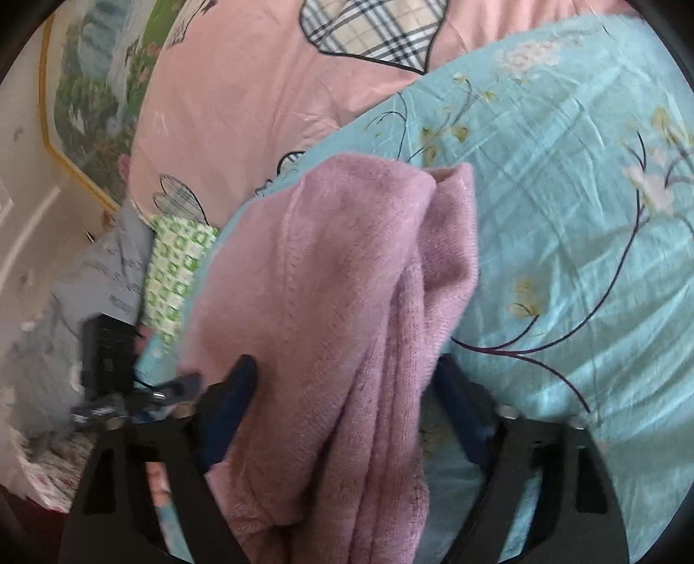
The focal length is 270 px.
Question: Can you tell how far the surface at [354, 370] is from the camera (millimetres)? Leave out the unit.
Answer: 93

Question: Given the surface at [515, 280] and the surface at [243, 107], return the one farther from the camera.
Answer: surface at [243, 107]

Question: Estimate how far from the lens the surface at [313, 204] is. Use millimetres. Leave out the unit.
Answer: 156

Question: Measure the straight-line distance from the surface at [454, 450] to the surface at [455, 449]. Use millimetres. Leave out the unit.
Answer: 1

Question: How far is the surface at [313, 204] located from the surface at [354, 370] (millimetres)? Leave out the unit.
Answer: 103

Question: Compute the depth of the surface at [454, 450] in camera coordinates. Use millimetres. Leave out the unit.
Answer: 83

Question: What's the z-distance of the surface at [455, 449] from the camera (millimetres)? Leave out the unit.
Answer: 84

